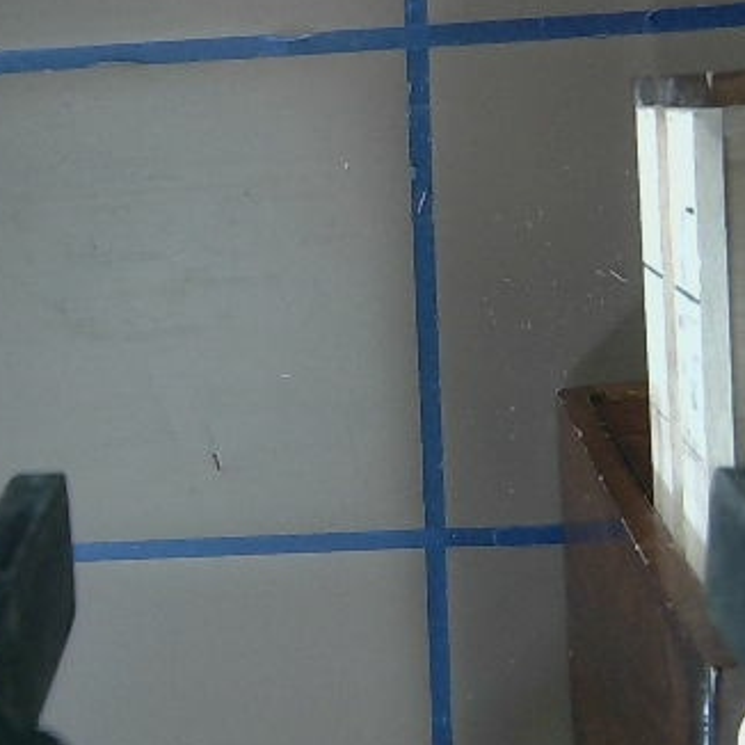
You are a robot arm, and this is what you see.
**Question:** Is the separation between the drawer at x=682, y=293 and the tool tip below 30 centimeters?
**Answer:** yes

